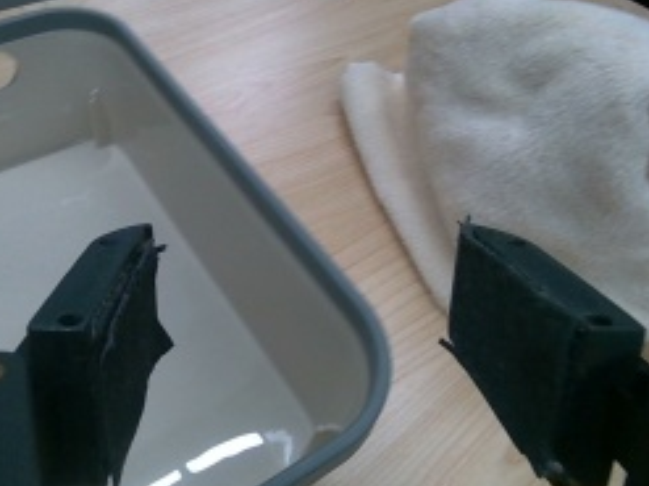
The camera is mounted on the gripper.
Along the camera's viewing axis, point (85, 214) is 31 centimeters out.
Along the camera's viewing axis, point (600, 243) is 27 centimeters out.
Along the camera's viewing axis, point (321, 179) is 36 centimeters out.
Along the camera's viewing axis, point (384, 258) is 33 centimeters out.
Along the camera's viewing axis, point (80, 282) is 8 centimeters out.
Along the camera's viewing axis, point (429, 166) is 32 centimeters out.
